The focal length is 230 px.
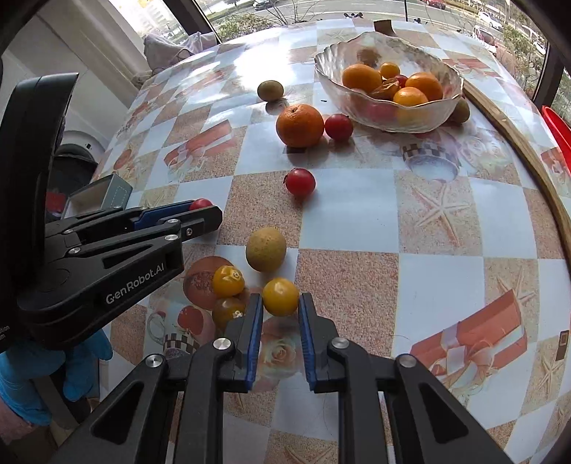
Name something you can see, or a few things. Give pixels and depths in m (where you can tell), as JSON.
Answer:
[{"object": "tan round fruit", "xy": [265, 249], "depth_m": 0.132}, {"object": "green fruit", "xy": [270, 90], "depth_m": 0.200}, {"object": "red tomato", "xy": [339, 127], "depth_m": 0.157}, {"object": "glass bowl", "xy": [428, 119]}, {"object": "yellow cherry tomato", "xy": [280, 296], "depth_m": 0.120}]

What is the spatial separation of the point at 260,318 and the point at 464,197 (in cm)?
16.0

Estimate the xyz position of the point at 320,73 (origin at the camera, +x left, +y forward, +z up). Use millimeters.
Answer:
(-26, 134, 116)

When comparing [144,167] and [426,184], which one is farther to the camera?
[144,167]

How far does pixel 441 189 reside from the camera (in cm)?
13.3

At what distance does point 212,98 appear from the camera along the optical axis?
0.856ft

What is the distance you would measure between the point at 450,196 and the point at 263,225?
0.464 feet

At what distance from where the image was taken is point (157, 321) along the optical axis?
16.1 cm

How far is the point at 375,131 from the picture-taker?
0.166m

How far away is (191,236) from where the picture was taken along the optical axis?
13.6 cm

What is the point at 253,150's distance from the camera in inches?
7.68

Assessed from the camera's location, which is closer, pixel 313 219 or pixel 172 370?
pixel 172 370

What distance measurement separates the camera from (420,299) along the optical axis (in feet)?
0.375

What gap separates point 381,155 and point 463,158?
75 millimetres

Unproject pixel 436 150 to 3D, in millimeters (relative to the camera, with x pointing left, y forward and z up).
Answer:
(-122, 144, 68)

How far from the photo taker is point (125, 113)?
987mm

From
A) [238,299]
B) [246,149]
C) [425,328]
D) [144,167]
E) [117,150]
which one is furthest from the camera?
[117,150]

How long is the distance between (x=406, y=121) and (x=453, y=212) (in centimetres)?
7.1
